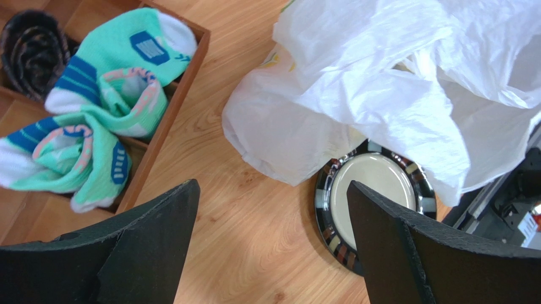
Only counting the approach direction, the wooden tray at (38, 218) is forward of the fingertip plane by 60 millimeters.
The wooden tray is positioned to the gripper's left.
